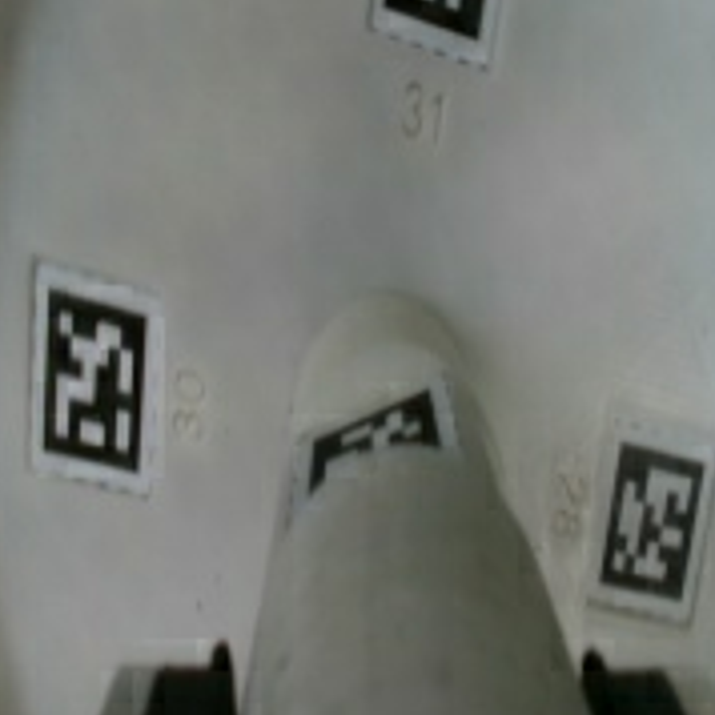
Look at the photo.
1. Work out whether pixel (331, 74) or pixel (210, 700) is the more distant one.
Pixel (331, 74) sits farther back.
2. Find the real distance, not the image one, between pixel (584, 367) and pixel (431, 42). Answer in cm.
My estimate is 5.4 cm.
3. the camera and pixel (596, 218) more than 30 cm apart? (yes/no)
No
